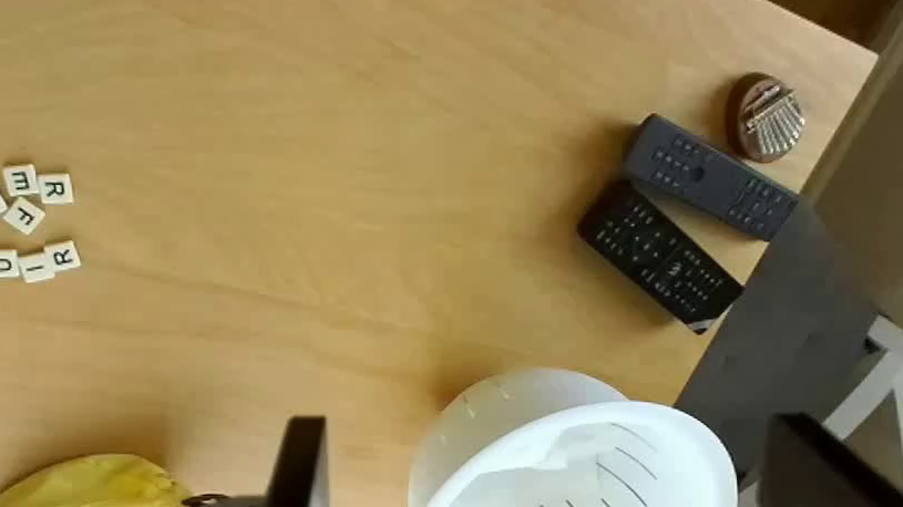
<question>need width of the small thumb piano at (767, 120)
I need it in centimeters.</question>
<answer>5.8 cm</answer>
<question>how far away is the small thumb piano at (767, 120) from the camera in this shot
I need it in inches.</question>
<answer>23.5 in</answer>
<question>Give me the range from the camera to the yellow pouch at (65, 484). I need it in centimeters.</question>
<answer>60.9 cm</answer>
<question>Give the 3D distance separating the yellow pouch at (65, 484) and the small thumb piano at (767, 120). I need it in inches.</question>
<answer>23.0 in</answer>
